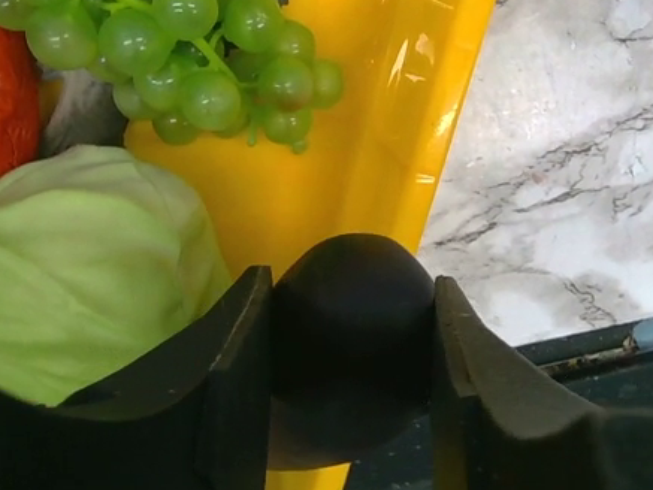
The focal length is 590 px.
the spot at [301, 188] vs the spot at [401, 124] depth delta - 5 cm
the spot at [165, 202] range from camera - 18 cm
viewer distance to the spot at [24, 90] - 20 cm
